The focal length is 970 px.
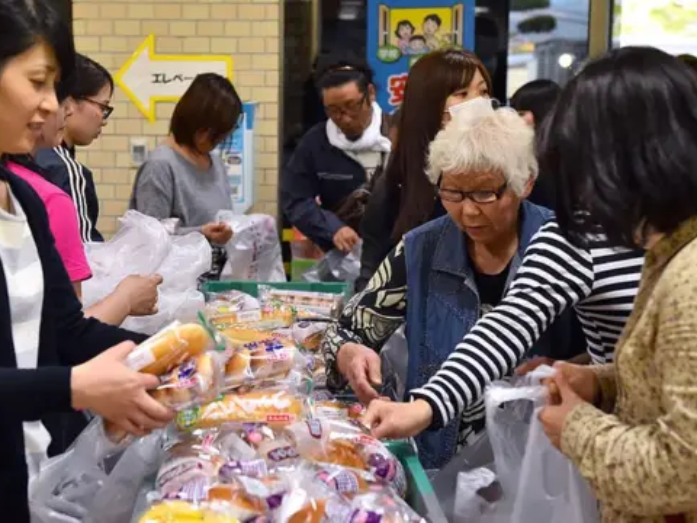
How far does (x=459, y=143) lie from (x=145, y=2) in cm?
413

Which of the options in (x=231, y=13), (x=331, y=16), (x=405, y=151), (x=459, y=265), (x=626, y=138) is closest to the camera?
(x=626, y=138)

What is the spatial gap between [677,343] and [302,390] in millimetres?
987

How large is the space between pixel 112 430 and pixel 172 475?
4.9 inches

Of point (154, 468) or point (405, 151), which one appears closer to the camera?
point (154, 468)

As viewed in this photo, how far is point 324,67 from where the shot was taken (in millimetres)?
6170

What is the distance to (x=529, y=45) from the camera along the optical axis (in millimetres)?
7007

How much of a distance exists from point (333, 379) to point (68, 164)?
132 centimetres

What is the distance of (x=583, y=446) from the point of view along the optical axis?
4.39 feet

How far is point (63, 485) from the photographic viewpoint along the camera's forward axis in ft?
5.66

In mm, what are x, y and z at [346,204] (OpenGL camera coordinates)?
(-11, 289, -4884)

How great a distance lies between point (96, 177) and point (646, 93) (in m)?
5.12

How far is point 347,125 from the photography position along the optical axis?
16.0 feet

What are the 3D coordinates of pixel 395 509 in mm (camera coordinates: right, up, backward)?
(77, -403, -1580)

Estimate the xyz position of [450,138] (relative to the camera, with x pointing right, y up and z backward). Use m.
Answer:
(0.23, 0.28, -2.18)

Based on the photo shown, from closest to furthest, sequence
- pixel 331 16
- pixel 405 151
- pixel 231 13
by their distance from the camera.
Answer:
pixel 405 151
pixel 231 13
pixel 331 16

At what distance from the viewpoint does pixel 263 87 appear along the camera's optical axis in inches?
232

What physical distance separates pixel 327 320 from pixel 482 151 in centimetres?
115

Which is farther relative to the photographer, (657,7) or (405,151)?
(657,7)

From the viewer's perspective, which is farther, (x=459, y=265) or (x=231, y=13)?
(x=231, y=13)

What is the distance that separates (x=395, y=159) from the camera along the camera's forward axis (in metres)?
2.85

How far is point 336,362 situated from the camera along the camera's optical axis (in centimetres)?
236

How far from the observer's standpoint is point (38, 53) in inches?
58.3
